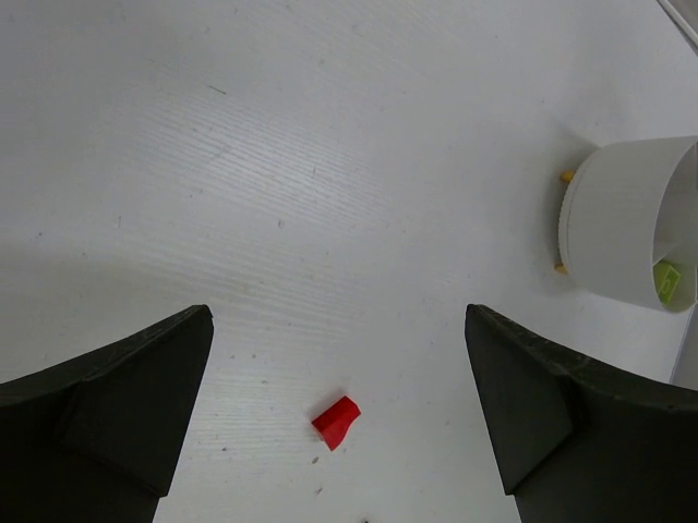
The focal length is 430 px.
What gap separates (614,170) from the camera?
348 millimetres

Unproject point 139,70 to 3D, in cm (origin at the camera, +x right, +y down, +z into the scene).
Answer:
(-10.6, -9.9, 21.1)

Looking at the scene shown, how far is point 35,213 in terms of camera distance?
200 millimetres

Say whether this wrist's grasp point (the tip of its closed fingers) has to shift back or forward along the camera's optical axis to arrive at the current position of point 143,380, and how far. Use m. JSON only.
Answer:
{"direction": "back", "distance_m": 0.046}

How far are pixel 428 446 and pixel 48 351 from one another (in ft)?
0.957

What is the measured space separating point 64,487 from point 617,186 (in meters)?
0.388

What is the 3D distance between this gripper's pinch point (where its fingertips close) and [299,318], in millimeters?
137

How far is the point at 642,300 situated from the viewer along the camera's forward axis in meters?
0.352

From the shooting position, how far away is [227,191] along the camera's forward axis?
244 mm

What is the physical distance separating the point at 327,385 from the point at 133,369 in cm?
21.6

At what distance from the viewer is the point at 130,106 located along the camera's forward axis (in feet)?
0.695

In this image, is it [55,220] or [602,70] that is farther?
[602,70]

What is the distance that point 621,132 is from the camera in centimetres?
43.9

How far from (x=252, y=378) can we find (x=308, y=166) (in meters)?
0.139

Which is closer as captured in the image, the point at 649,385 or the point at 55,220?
the point at 649,385

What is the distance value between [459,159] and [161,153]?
21.4 cm

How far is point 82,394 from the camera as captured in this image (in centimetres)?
8.0

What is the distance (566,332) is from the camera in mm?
449

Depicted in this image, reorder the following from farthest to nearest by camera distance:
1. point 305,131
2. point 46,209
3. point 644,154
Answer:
point 644,154, point 305,131, point 46,209

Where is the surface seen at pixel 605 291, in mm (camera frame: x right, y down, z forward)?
(227, 21, 379)

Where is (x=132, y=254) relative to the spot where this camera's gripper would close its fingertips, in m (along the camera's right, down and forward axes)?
(-0.110, -0.023, 0.075)

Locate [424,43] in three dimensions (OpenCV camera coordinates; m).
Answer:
(0.051, -0.157, 0.295)

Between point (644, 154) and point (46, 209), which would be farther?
point (644, 154)

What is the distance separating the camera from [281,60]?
24.7cm

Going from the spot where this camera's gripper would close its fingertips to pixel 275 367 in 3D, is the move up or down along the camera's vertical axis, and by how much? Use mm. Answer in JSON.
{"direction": "down", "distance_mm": 49}

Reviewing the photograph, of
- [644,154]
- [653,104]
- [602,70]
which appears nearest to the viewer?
[644,154]

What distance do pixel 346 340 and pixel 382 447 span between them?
0.337ft
